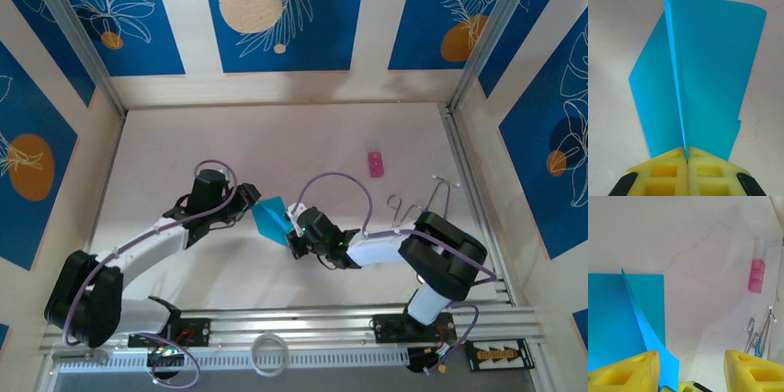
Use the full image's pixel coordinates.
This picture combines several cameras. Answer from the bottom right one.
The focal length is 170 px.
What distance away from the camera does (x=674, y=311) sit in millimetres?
244

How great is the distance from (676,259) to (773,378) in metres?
0.197

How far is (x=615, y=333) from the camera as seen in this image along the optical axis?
17.9cm

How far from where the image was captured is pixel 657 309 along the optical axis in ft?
0.721

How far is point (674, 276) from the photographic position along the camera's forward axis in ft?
0.786

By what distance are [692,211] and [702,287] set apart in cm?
12.1

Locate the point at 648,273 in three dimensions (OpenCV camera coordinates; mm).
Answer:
(-45, -25, 206)

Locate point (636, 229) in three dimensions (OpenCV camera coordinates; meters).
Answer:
(-0.055, -0.071, 0.190)

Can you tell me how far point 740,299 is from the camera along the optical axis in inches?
16.27

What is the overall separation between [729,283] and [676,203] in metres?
0.196

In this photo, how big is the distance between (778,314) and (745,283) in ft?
1.263

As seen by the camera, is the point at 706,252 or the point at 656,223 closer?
the point at 656,223

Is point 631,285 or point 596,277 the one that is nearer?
point 596,277

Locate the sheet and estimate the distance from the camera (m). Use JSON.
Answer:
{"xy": [610, 317], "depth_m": 0.175}

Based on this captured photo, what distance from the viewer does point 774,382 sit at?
0.192ft

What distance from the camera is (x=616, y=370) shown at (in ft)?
0.235

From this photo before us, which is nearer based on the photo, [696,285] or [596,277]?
[596,277]

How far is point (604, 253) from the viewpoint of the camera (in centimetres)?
16.6
